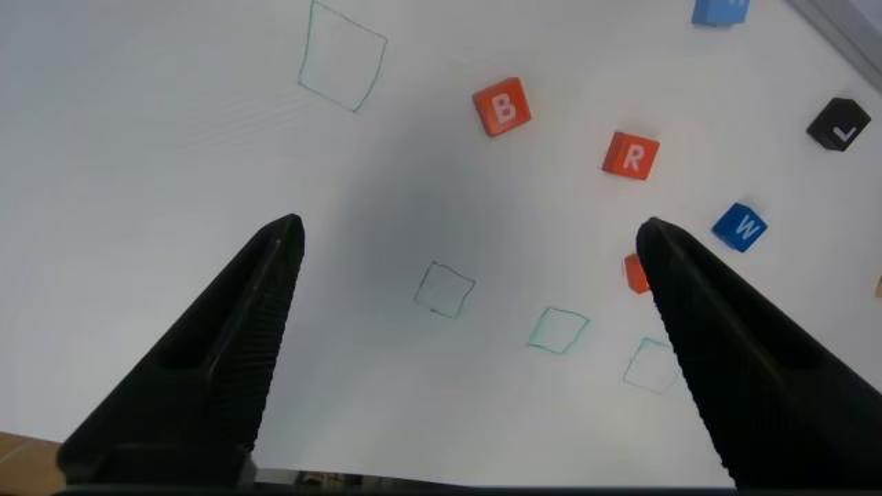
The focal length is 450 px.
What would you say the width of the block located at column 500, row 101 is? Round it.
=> 3 cm
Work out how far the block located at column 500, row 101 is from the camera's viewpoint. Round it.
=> 29 cm
